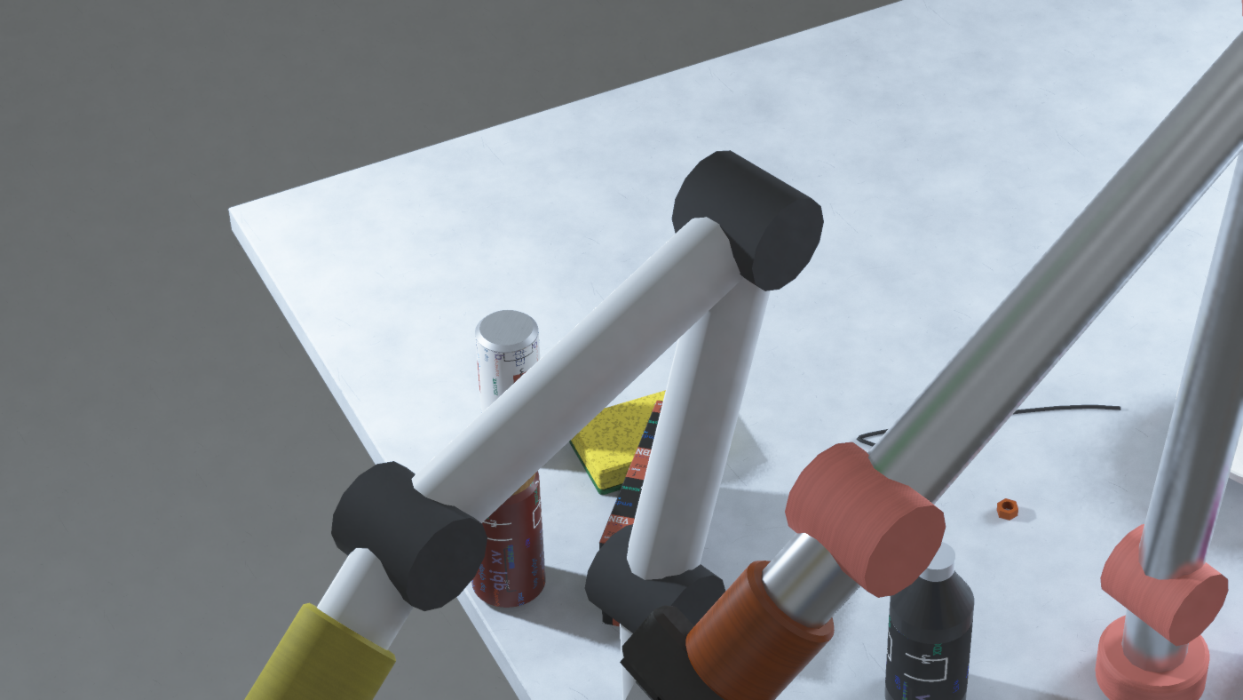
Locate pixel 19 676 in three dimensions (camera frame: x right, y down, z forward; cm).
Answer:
(-74.8, 40.6, 341.8)

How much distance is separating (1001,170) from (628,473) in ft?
2.061

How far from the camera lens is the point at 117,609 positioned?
3499 millimetres

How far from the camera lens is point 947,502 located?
2.310 metres

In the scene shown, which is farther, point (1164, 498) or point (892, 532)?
point (1164, 498)

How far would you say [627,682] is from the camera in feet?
6.636

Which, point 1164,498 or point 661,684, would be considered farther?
point 1164,498

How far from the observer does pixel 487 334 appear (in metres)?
2.282

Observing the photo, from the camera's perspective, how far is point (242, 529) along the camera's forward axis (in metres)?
3.601

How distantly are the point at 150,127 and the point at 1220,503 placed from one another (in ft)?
8.434

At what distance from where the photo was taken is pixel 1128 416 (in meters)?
2.384

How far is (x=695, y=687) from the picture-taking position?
1691mm

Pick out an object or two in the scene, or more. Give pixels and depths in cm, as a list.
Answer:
- bottle (930,634): 206.0 cm

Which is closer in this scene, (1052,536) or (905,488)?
(905,488)

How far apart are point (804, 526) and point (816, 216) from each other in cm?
27.0

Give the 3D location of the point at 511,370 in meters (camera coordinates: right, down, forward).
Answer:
(-0.091, 0.017, 2.285)

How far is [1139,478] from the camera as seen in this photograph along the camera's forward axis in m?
2.326

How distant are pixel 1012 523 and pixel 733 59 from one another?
703 mm
